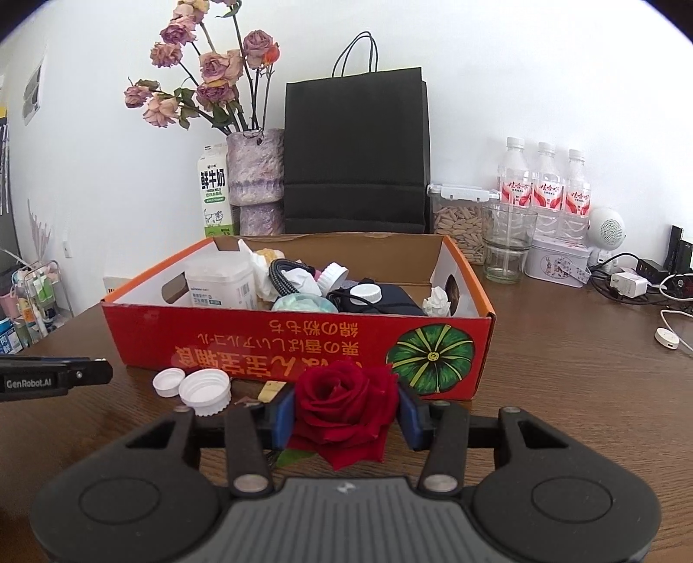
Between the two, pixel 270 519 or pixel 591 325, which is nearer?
pixel 270 519

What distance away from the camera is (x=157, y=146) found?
72.1cm

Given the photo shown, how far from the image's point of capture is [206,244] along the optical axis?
16.31 inches

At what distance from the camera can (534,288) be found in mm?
420

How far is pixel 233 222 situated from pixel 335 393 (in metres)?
0.625

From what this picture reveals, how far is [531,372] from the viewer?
0.249 meters

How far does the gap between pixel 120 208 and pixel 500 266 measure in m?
1.139

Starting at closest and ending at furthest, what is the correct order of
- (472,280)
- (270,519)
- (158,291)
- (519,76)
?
(270,519) → (472,280) → (158,291) → (519,76)

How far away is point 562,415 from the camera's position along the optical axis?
0.199m

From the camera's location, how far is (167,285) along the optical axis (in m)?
0.329

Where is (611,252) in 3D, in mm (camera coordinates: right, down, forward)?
(498, -115, 449)

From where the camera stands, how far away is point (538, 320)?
33.2 centimetres

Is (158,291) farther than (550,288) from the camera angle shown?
No

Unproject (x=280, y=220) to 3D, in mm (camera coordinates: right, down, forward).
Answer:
(-137, -186, 624)

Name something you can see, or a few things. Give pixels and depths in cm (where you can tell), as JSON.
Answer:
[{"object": "glass", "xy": [506, 242]}, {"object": "red cardboard box", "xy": [242, 342], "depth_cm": 22.4}, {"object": "seed container", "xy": [458, 224], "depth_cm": 48.7}]

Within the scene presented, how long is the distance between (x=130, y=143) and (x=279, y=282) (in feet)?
3.051

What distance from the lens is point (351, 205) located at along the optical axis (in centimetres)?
52.9

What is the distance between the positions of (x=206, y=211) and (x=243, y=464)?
694 millimetres
